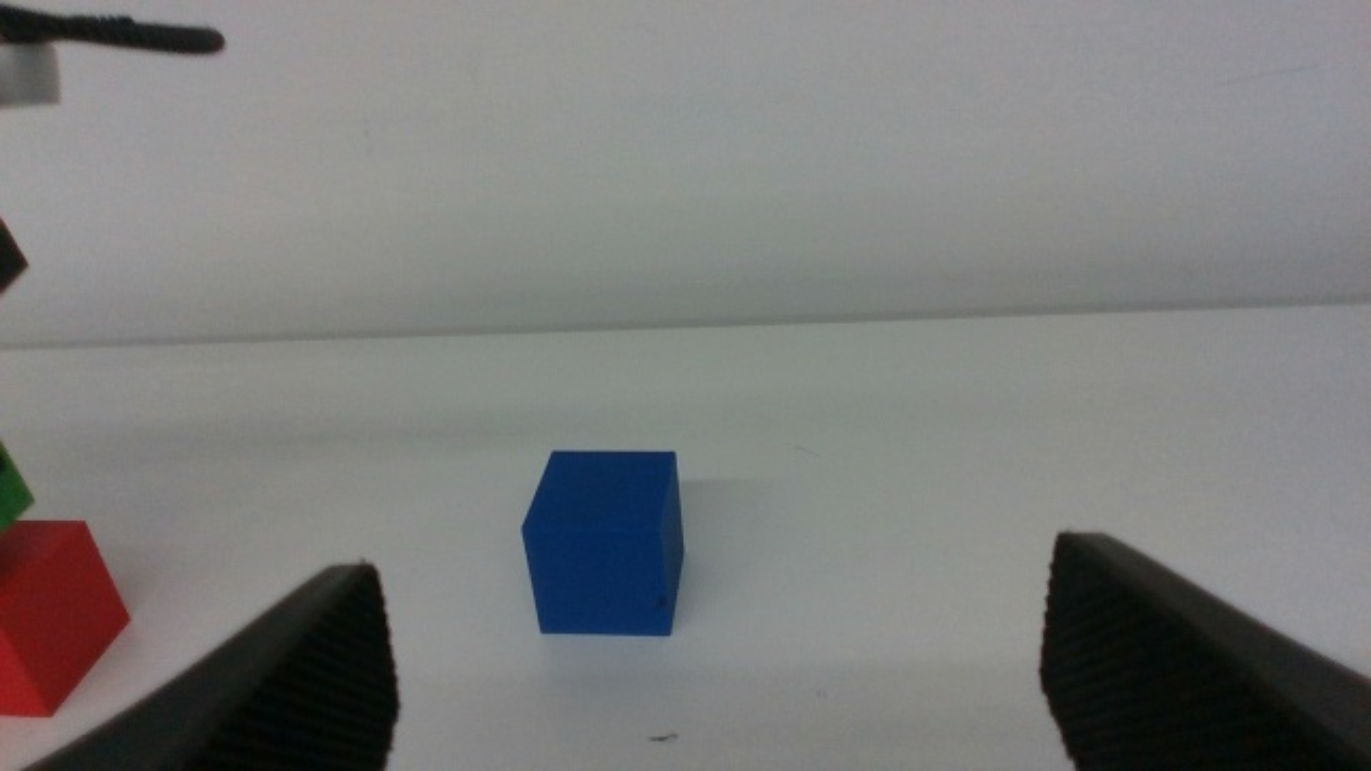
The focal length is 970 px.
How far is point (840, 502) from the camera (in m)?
0.43
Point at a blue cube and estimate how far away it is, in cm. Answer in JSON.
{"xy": [605, 542], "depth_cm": 34.2}
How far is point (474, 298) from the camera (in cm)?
66.1
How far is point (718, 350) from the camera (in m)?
0.57
